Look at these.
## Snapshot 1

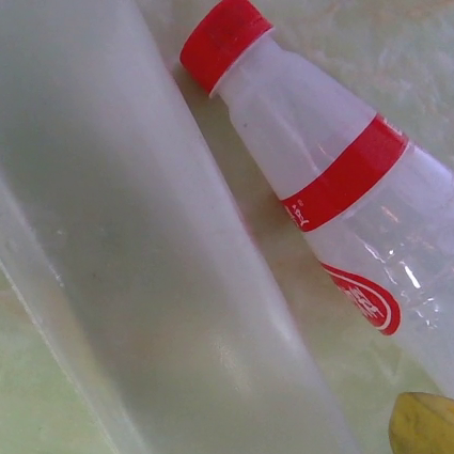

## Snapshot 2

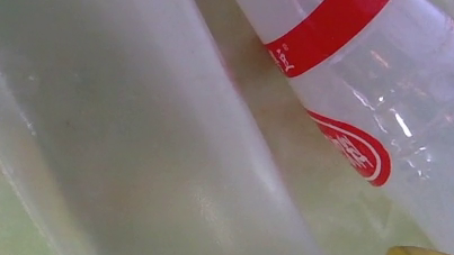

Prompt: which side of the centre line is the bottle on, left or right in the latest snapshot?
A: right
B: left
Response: A

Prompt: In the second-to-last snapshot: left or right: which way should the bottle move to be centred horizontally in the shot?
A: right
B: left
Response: B

